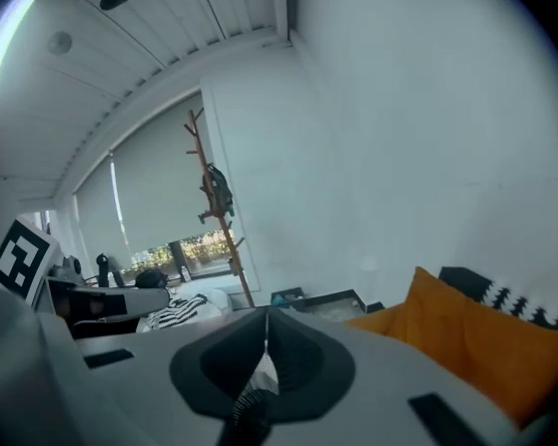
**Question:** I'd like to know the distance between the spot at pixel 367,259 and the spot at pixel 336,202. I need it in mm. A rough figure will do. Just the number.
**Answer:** 526

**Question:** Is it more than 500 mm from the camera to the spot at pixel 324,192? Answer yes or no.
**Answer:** Yes

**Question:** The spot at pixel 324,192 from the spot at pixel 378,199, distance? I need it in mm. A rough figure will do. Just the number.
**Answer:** 399

